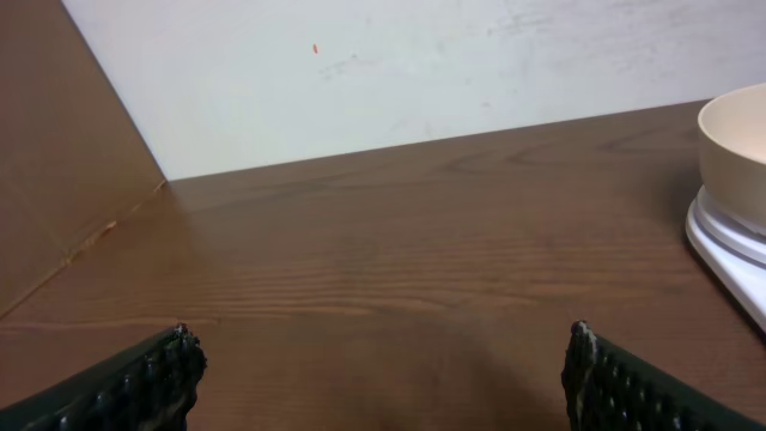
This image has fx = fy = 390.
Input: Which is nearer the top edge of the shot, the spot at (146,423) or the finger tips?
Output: The finger tips
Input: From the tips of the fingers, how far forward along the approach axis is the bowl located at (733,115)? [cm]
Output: About 24.0 cm
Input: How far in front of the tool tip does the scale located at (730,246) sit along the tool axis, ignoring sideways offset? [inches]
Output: About 6.3 in
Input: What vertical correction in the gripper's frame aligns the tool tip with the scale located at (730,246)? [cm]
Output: Down 6.4 cm
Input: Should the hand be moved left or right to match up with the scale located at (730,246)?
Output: Right
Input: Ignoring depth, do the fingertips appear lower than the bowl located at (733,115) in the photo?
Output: Yes
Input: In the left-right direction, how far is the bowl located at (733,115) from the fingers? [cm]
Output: Right 27.6 cm
